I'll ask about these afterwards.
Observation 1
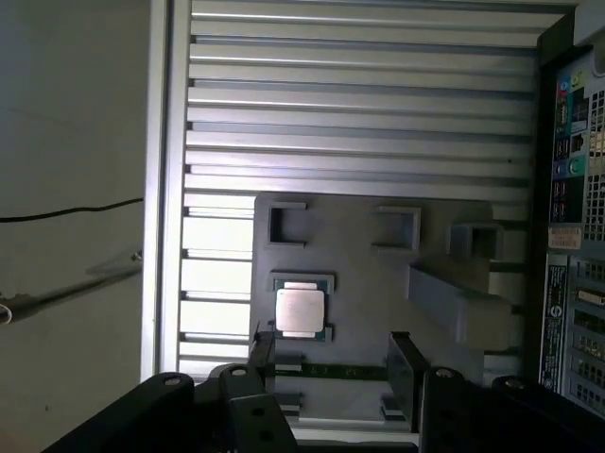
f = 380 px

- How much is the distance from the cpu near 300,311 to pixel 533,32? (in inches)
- 13.0 inches
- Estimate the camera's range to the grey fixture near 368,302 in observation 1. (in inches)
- 13.5 inches
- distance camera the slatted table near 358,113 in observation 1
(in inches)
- 13.5 inches
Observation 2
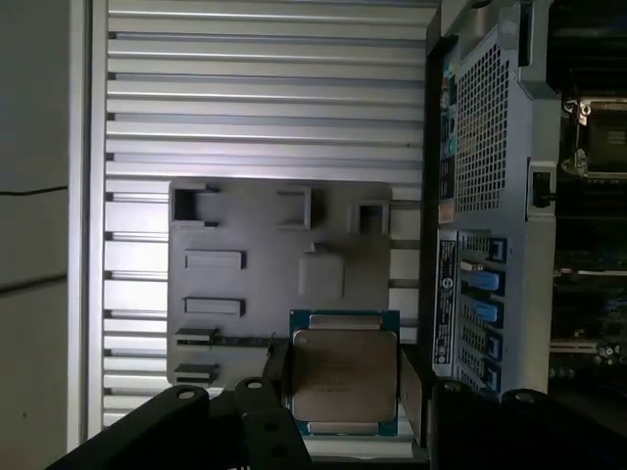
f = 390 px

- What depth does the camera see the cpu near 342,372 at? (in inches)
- 6.2 inches
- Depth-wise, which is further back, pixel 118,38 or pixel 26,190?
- pixel 26,190
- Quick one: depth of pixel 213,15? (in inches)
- 14.9 inches
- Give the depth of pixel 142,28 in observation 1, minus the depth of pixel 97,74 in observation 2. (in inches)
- 30.4 inches
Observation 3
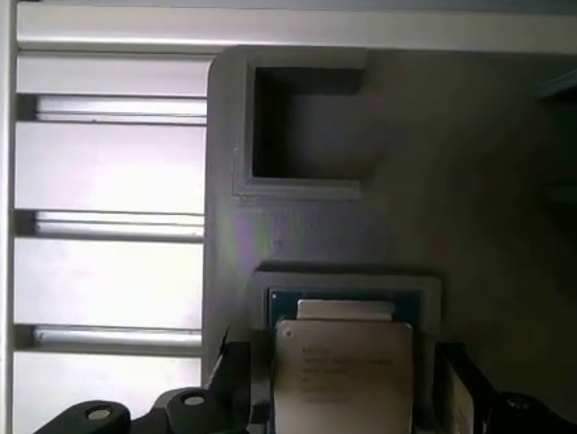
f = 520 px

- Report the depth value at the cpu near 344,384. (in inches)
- 6.2 inches
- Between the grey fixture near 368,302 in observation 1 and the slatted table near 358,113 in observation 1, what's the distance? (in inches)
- 6.8 inches
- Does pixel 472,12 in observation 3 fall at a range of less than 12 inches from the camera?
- yep
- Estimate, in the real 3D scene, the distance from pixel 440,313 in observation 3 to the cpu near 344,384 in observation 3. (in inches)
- 1.6 inches
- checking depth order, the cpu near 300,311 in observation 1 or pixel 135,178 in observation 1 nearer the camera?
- the cpu near 300,311 in observation 1
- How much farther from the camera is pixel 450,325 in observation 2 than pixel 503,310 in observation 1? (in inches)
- 6.5 inches
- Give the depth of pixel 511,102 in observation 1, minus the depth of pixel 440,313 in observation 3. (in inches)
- 6.7 inches
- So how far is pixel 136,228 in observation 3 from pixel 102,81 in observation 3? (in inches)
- 2.0 inches
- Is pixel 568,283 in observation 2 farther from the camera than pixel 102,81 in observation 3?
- yep
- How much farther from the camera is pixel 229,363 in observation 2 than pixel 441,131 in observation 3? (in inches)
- 8.6 inches
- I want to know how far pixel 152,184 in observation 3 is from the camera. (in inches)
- 7.0 inches
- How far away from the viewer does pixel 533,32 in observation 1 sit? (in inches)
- 13.2 inches
